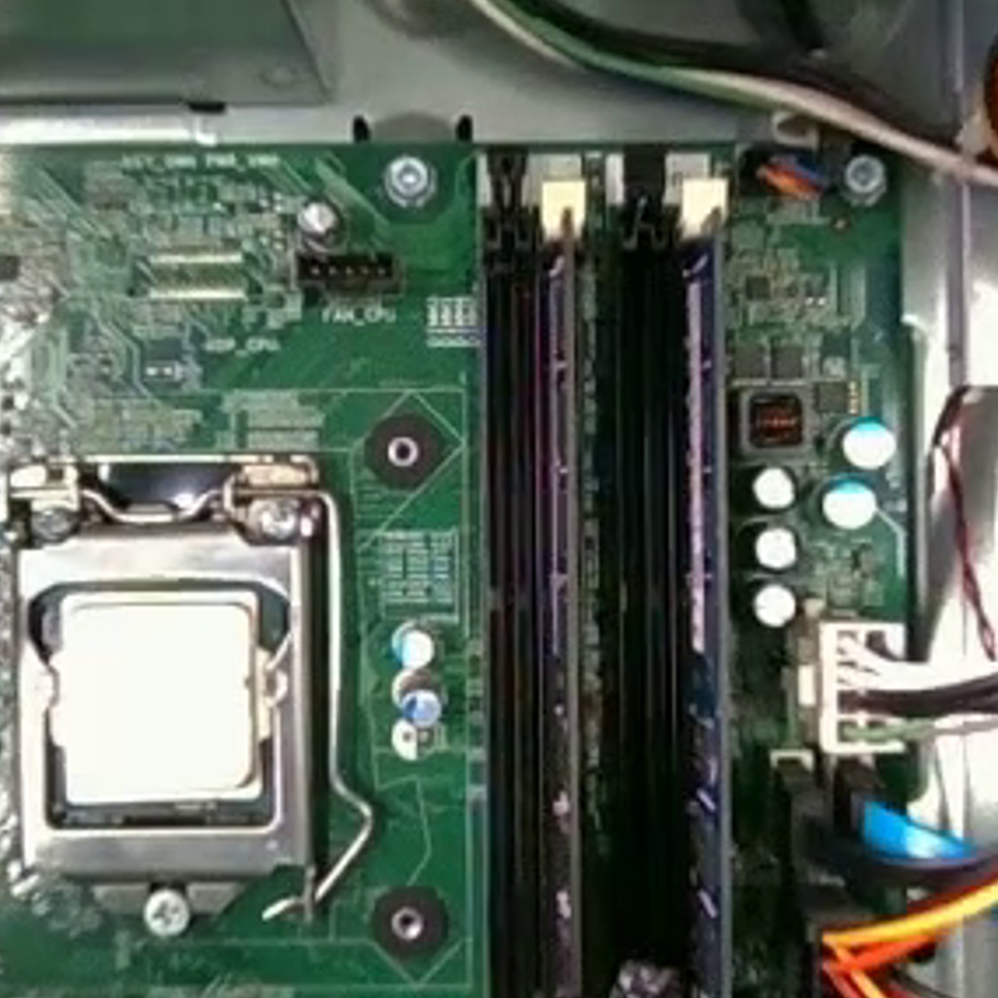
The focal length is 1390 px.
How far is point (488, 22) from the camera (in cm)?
23.2
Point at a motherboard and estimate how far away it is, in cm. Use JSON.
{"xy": [68, 653], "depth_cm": 21.7}
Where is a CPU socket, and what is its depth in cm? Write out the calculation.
Pixel: (176, 579)
Endpoints: (174, 458), (182, 886)
Apparent size = √((182 − 174)² + (886 − 458)²) = 428 px
Actual size ≈ 6.7 cm
Depth = focal length × actual size / apparent size = 1390 × 6.7 / 428 = 21.8 cm
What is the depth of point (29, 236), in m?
0.223
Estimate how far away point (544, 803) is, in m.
0.218
